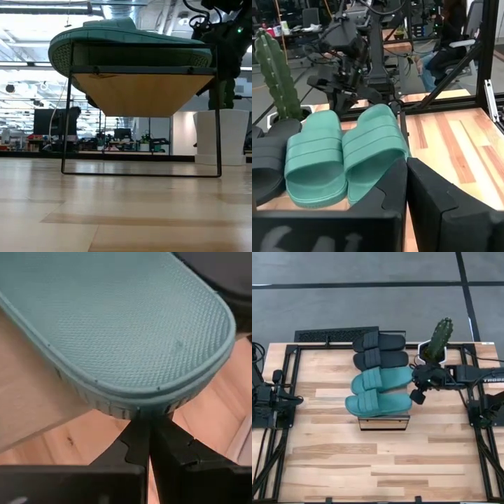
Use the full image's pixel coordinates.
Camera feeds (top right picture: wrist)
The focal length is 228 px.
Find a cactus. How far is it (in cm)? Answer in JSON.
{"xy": [276, 73], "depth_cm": 56.9}
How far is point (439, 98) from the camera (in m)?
0.948
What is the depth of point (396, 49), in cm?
200.4
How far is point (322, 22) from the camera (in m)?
4.212
